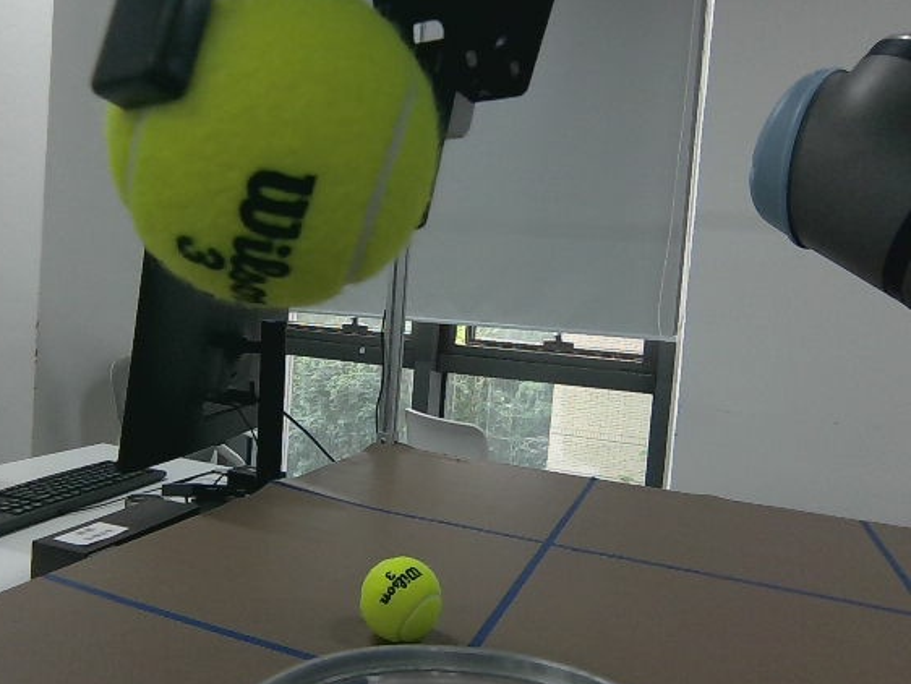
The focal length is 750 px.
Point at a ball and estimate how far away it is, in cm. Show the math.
Pixel: (274, 185)
Edge pixels: (172, 273), (391, 25)
Size in the image = √((391 - 172)² + (273 - 25)²) = 331 px
Real size ≈ 6.5 cm
Depth = focal length · real size / size in the image = 750 · 6.5 / 331 = 14.7 cm
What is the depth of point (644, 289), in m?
2.38
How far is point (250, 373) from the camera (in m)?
1.29
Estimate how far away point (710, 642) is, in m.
0.67
